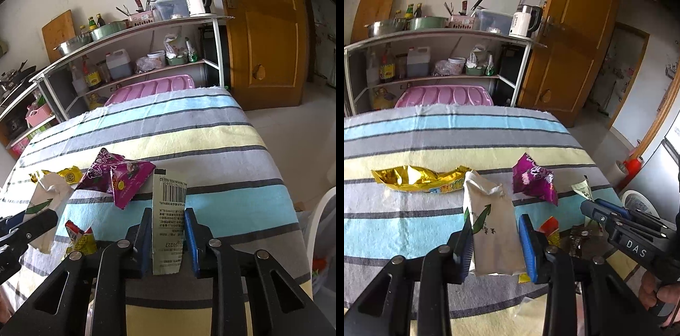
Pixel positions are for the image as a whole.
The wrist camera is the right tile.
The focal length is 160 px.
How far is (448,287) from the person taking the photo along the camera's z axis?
97 mm

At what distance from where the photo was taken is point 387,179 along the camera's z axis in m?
0.128

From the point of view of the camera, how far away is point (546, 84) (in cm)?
110.4

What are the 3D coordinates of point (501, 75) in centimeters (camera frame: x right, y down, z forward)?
(-6.4, -71.0, 106.9)

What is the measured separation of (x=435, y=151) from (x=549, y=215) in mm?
172

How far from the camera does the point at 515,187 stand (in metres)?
0.161

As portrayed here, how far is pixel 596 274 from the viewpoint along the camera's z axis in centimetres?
5.2

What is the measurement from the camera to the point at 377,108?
2.498 ft

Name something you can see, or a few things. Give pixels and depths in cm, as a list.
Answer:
- gold wrapper [416, 178]: 13.9 cm
- cloth [421, 145]: 20.4 cm
- white bag [493, 227]: 10.5 cm
- purple packet [534, 181]: 16.6 cm

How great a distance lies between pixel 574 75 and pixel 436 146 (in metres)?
1.376

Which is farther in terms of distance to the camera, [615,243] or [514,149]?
[514,149]

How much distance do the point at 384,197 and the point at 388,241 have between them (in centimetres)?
5.5

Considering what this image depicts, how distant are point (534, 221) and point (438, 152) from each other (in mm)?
153

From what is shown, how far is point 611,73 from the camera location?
8.024ft

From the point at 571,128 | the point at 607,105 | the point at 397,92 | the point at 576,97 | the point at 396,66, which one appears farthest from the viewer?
the point at 607,105

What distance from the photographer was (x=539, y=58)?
0.910 metres

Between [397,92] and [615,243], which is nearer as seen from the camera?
[615,243]

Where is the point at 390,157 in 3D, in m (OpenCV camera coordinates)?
(-0.166, -0.018, 0.172)
